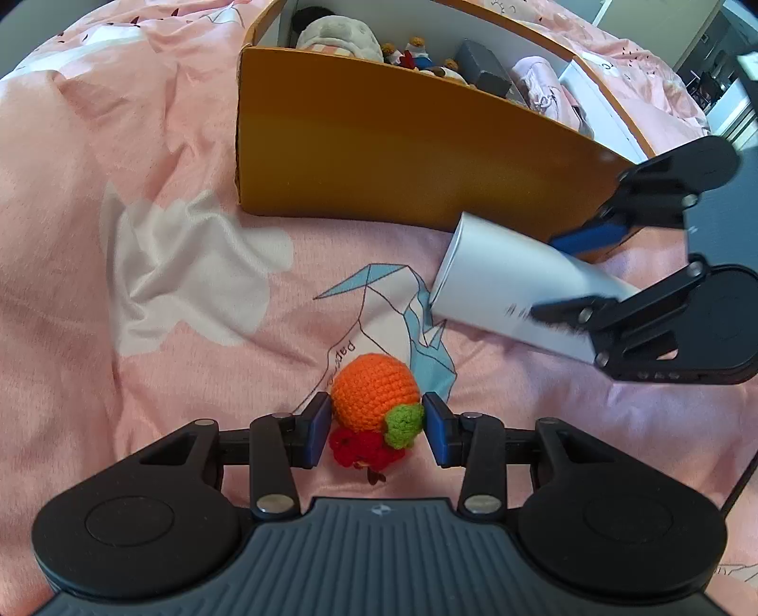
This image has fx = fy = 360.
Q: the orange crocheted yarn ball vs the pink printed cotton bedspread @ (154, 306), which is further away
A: pink printed cotton bedspread
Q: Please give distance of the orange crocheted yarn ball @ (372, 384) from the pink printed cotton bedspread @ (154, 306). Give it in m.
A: 0.132
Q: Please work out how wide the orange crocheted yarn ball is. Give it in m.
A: 0.037
